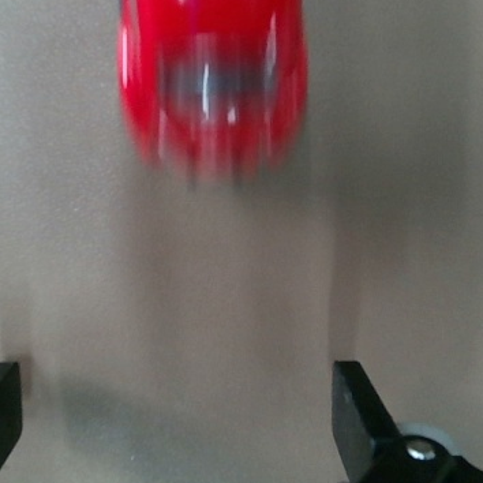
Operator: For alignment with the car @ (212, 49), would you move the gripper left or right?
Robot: Right, that's it.
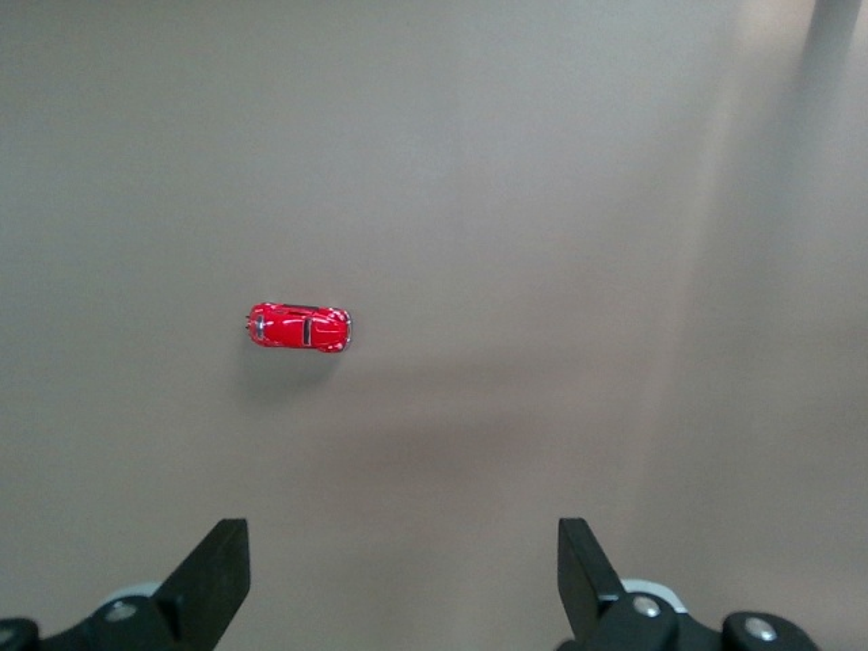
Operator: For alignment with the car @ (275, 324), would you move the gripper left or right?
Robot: Left, that's it.
